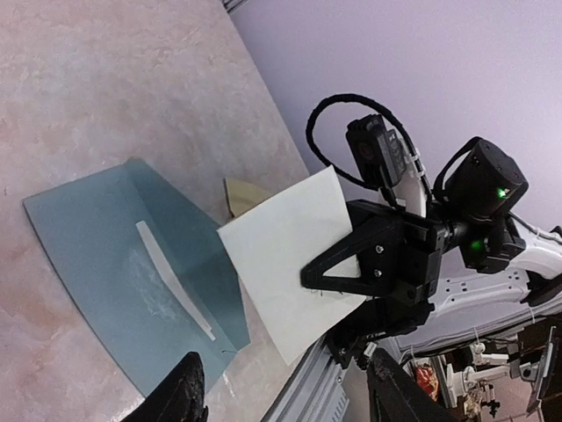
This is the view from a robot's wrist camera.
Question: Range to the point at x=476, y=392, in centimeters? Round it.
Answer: 248 centimeters

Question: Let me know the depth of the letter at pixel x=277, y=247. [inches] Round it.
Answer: 7 inches

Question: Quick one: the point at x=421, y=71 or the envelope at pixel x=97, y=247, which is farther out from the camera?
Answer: the point at x=421, y=71

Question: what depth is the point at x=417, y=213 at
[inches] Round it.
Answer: 9 inches

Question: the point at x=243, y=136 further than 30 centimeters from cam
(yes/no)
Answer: yes

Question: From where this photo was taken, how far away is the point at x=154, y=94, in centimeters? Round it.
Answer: 34 centimeters

